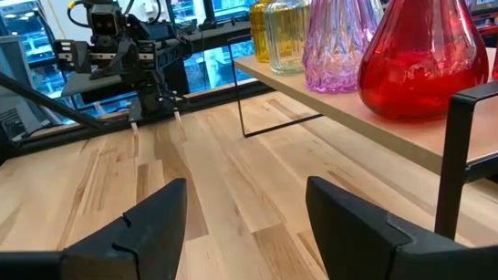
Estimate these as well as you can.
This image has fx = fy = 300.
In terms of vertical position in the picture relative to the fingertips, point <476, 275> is further down.
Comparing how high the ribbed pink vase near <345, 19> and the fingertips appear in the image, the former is higher.
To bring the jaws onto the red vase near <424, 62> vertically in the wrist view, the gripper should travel 0.038 metres up.
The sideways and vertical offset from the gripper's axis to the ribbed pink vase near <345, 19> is 0.090 metres to the right and 0.063 metres up.
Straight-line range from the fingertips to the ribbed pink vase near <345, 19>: 0.194 metres.
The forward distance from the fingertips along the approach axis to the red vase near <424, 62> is 0.076 metres.
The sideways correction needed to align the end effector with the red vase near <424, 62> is 0.106 metres to the right.
